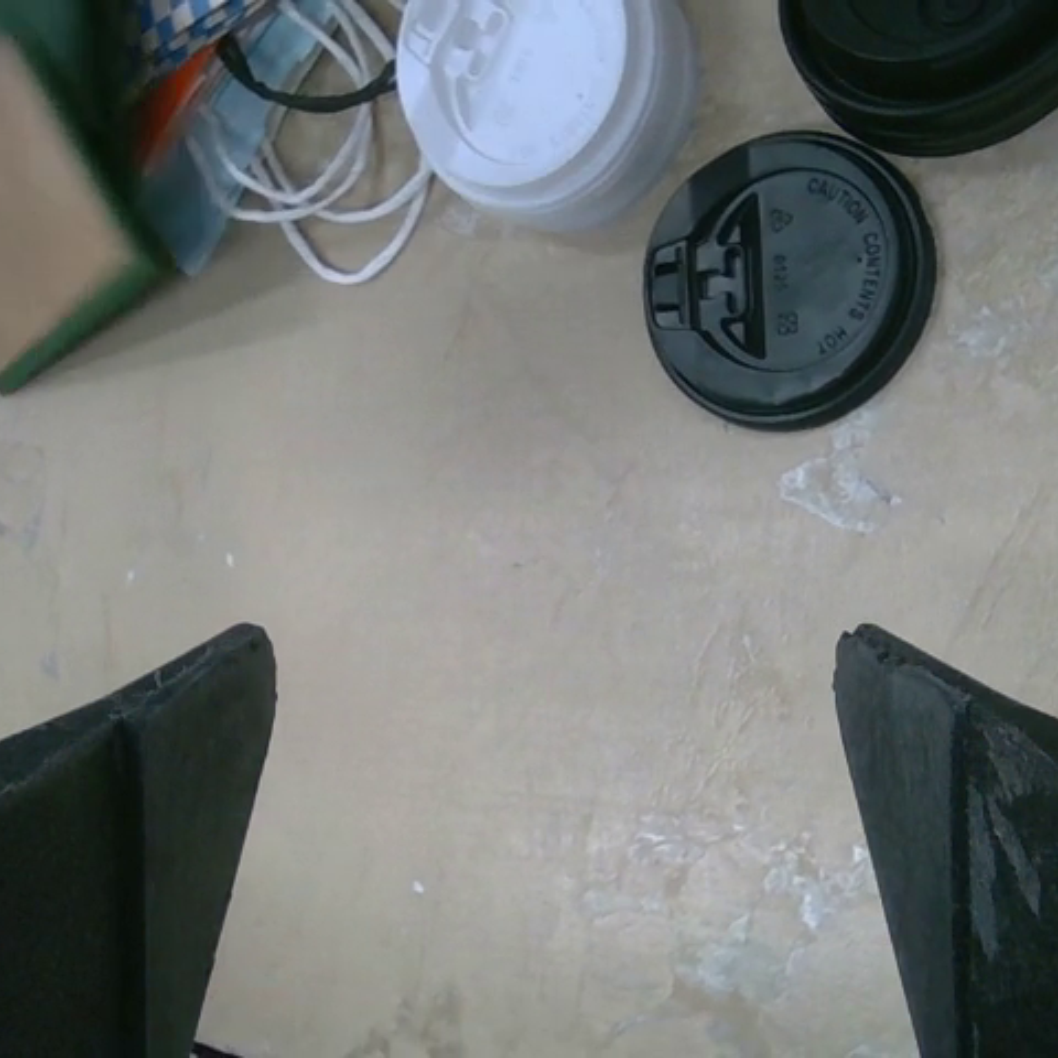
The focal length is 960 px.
**Question:** Suppose the frame were flipped horizontally; would the white lid at x=510, y=65 then be leftward of the black lid at x=790, y=263?
**Answer:** No

**Question:** A person stands across from the camera looking straight at it. To that person, is the black lid at x=790, y=263 on the left or right side of the white lid at x=510, y=65?
**Answer:** Left

